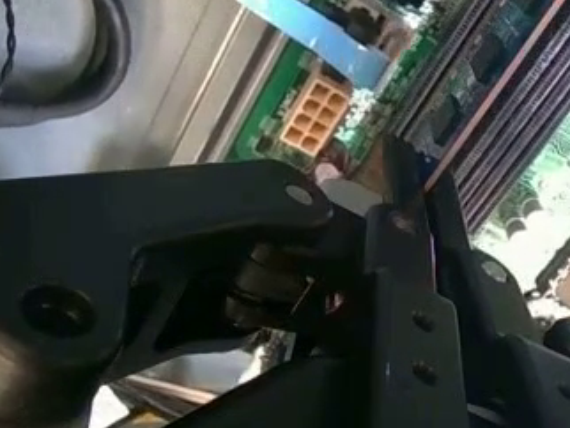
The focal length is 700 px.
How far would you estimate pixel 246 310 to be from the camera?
112mm

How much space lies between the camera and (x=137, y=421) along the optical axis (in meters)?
0.235

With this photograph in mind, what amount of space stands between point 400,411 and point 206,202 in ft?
0.138

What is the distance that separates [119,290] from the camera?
7.8cm

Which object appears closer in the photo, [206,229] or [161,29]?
[206,229]

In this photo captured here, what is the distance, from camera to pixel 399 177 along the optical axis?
0.140 m

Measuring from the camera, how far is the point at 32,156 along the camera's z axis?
0.677ft

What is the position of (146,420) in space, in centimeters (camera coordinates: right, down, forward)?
(-4.4, 6.7, 23.6)

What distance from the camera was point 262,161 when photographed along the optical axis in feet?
0.390

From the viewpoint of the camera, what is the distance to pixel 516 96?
0.162 m

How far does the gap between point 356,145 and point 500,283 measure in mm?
64

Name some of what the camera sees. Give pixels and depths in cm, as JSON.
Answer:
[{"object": "ram", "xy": [492, 59], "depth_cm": 15.9}]

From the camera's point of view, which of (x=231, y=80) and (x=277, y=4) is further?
(x=231, y=80)

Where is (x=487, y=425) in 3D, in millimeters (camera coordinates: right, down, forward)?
(25, 26, 85)

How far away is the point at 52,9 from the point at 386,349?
5.54 inches

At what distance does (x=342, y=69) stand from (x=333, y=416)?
86 mm

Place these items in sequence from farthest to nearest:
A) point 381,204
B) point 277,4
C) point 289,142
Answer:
point 289,142
point 277,4
point 381,204

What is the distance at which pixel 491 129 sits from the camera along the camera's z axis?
0.167 m
